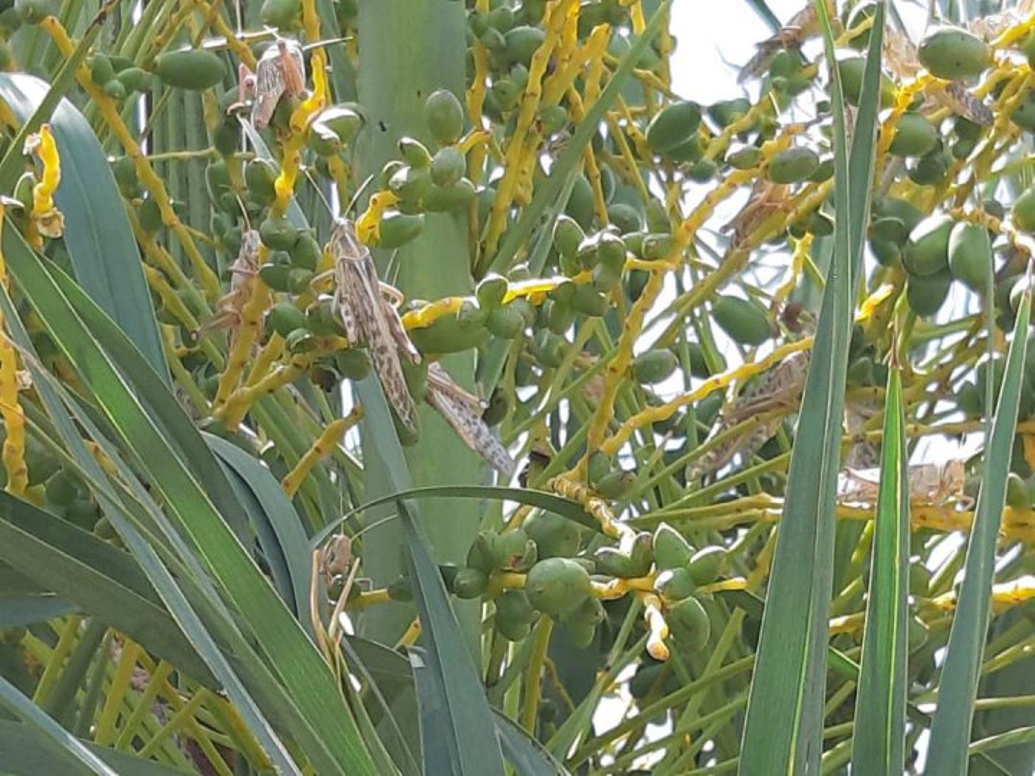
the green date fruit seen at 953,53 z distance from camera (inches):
31
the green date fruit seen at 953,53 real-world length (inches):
1
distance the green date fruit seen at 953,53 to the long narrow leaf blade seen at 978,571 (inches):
8
